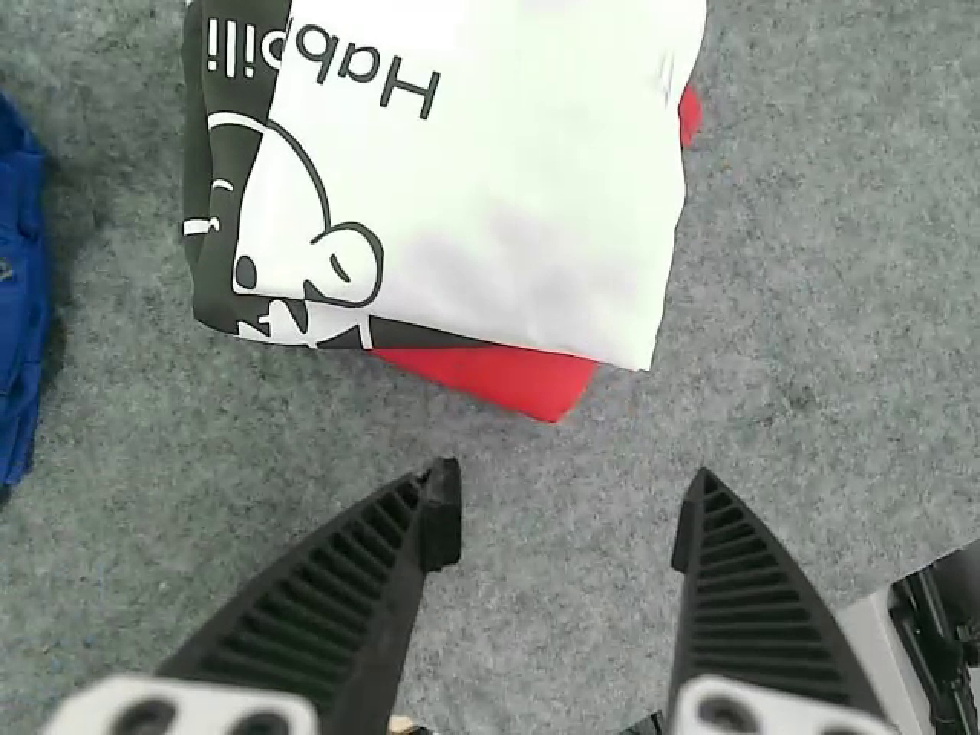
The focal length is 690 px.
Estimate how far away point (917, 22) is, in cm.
32.6
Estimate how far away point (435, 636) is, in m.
0.283
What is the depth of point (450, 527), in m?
0.119
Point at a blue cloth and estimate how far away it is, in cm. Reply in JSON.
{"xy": [25, 310], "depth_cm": 24.0}
